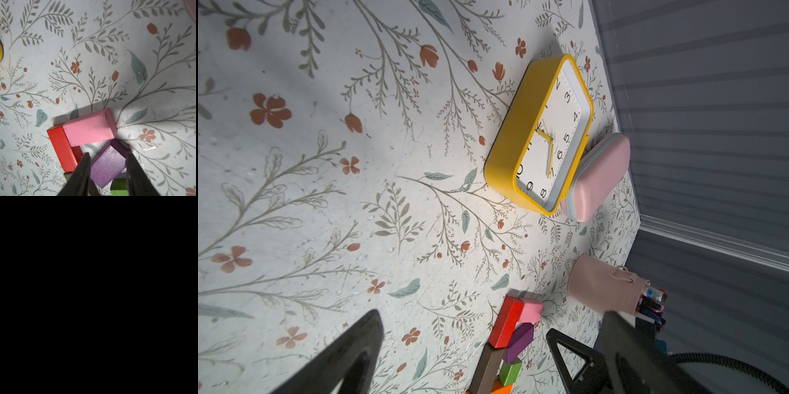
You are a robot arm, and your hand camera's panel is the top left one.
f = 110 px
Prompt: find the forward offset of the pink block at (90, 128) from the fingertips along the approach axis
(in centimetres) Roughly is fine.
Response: 3 centimetres

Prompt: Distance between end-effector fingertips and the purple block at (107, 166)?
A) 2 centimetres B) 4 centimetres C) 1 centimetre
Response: B

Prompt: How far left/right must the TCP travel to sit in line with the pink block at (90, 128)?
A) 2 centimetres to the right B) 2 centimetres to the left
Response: B

